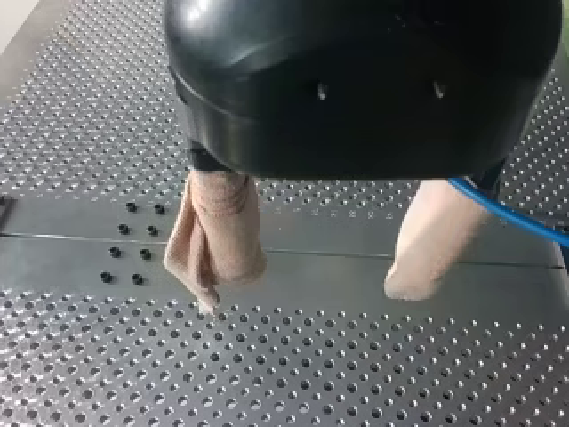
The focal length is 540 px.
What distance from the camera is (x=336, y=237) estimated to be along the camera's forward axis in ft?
1.825

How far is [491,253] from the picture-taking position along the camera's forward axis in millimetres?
539

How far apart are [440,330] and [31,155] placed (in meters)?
0.493

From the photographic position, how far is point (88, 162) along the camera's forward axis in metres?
0.633

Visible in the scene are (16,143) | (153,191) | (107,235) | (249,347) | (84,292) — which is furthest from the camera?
(16,143)

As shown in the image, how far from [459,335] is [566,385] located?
0.094 metres

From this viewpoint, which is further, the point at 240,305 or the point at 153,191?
the point at 153,191

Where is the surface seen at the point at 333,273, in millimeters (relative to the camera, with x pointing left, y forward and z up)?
(-48, 528, -59)

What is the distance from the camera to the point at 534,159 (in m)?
0.626

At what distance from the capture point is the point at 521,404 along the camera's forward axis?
1.439 feet

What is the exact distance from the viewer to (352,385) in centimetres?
45.4

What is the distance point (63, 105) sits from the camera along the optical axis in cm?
69.9

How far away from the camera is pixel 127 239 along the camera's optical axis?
559 millimetres

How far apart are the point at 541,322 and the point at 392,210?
0.183 meters

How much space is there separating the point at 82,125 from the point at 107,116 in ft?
0.104

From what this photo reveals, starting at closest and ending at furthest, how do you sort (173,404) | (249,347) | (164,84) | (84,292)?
(173,404) < (249,347) < (84,292) < (164,84)

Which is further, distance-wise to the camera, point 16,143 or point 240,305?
point 16,143

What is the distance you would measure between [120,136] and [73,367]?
0.972 ft

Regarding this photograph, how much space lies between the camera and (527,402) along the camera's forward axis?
43.9 centimetres

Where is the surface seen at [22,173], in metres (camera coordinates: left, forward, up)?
(0.295, 0.622, 0.045)

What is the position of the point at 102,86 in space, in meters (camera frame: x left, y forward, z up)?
(0.239, 0.726, 0.167)

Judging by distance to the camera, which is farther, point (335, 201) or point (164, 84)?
point (164, 84)

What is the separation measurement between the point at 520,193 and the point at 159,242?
0.393 metres
